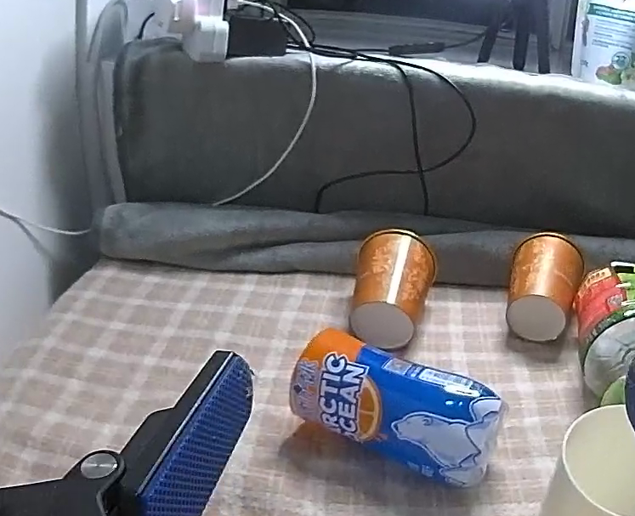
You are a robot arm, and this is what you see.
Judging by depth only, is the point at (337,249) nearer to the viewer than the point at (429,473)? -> No.
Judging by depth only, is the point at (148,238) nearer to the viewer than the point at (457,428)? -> No.
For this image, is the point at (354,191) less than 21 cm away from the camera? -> No.
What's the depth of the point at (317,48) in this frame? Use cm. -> I'd estimate 49.7 cm.
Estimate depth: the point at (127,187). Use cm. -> Its depth is about 54.8 cm.
